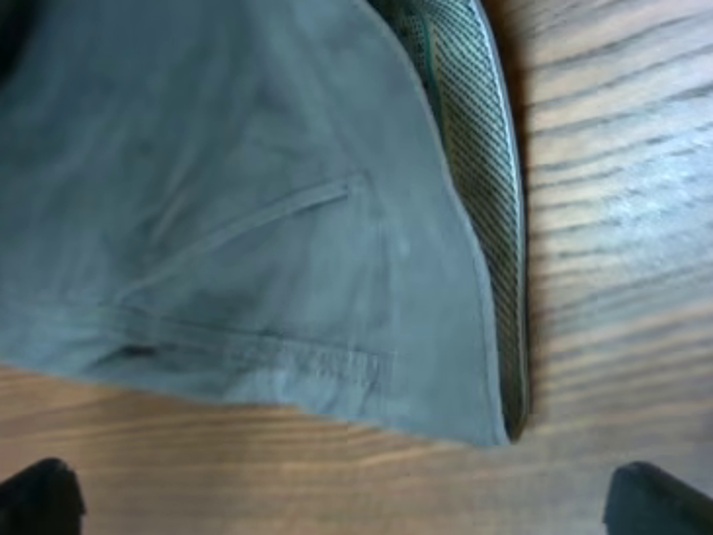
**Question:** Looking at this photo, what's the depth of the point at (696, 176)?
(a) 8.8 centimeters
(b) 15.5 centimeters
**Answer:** (b)

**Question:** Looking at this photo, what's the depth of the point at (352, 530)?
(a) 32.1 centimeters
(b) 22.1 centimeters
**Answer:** (b)

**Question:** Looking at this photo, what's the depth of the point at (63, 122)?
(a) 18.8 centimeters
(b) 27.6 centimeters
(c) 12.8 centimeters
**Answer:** (b)

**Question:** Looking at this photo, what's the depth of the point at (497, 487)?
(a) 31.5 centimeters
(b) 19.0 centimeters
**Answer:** (b)

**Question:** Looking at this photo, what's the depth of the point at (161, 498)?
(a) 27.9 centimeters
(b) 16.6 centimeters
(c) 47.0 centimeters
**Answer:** (a)

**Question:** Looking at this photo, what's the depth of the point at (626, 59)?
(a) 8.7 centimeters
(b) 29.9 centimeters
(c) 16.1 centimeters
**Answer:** (c)

